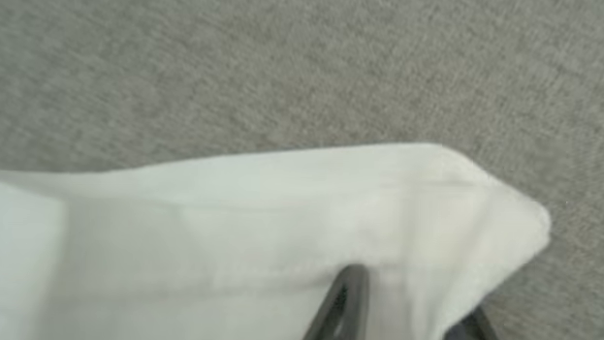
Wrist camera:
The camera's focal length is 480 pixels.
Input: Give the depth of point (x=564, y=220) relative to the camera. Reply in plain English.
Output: The camera is 0.099 m from point (x=564, y=220).
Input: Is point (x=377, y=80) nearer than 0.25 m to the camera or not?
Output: Yes
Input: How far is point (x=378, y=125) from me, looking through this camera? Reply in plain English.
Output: It's roughly 0.107 m from the lens.
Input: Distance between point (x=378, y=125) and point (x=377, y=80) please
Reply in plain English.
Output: That's roughly 0.010 m.
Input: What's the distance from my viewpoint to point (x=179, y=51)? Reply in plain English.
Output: Roughly 0.115 m.
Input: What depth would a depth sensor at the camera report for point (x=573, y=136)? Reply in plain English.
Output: Depth: 0.104 m.
